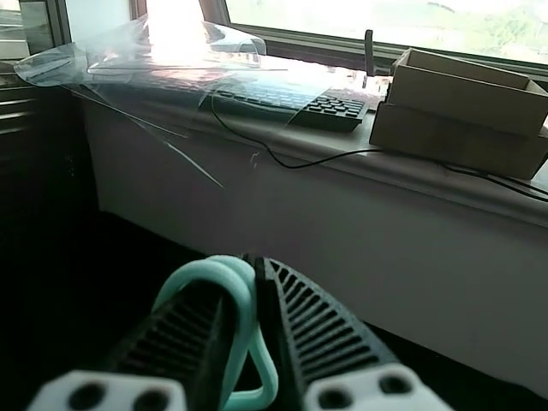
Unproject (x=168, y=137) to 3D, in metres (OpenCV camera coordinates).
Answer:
(-0.159, -0.095, 0.534)

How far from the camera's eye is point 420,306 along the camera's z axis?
19.30 inches

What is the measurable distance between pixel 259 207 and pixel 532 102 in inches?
13.21

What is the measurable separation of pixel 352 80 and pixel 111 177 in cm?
47.7

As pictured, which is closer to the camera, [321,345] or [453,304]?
[321,345]

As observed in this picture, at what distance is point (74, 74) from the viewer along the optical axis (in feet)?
1.718

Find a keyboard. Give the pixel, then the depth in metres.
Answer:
[282, 102], 0.495 metres

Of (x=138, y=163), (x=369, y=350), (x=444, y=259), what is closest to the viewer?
(x=369, y=350)

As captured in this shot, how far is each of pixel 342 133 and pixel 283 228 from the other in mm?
151

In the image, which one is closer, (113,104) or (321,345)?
(321,345)

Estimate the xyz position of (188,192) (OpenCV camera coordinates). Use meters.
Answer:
(-0.145, -0.021, 0.591)

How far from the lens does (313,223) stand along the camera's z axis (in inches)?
19.90

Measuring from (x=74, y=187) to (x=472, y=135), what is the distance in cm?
65.3

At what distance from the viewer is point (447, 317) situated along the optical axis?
48.0 cm

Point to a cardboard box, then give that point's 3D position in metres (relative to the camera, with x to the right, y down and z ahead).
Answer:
[462,106], at (0.187, -0.103, 0.403)

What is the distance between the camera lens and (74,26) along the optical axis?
1.993 ft

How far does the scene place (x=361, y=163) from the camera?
0.428 metres

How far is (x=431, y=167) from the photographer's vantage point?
16.44 inches

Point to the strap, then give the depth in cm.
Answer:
(245,301), 11.7 cm

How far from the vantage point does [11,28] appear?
1.818 feet
